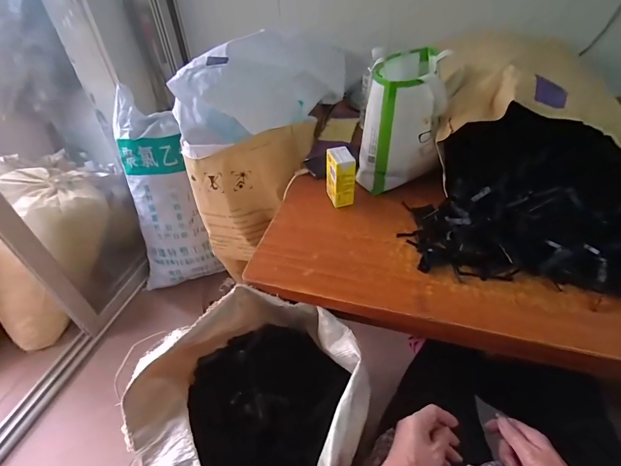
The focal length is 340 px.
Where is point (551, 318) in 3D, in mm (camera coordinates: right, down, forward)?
(369, 131, 517)

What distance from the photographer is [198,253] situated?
47.87 inches

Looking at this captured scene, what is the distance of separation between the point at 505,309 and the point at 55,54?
5.358 feet

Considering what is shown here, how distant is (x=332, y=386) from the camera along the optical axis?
613 mm

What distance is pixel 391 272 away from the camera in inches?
23.43

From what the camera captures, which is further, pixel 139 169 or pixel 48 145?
pixel 48 145

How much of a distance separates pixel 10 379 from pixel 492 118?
4.855 ft

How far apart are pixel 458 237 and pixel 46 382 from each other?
1.23 metres

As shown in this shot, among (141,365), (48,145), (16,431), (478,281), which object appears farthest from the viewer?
(48,145)

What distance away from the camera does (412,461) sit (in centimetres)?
40.4

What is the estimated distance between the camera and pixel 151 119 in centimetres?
106.7

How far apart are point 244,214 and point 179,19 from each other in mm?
880

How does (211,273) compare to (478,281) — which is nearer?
(478,281)

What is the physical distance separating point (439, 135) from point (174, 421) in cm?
63.8

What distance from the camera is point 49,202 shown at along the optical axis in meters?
0.98

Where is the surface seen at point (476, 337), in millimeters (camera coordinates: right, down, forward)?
(255, 160, 519)

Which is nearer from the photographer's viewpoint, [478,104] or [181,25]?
[478,104]

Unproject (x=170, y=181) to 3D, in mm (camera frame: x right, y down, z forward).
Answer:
(-457, -168, 1098)

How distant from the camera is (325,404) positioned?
1.949 ft

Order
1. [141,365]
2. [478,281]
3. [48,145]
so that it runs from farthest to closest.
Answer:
[48,145] > [478,281] > [141,365]

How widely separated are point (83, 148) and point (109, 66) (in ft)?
1.52

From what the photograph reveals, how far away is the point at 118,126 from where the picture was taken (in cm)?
105.0

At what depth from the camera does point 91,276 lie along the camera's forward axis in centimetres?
111.8
